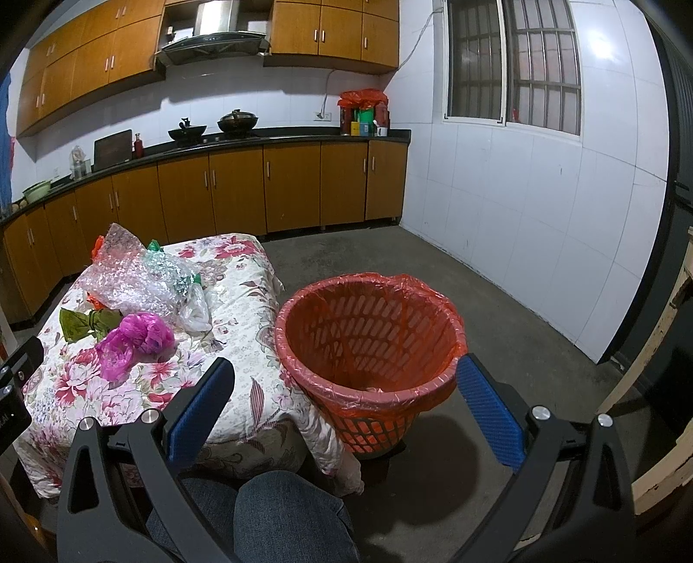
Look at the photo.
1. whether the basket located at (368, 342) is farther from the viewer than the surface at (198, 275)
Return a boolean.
True
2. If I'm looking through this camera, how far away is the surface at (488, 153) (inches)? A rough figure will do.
Approx. 51 inches
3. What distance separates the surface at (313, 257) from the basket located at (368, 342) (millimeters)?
Approx. 1244 millimeters
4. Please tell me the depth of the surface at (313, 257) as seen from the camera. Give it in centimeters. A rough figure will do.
Approx. 173 centimeters
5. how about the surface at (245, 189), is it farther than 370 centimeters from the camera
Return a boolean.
False
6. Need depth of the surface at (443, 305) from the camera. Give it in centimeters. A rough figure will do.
Approx. 43 centimeters
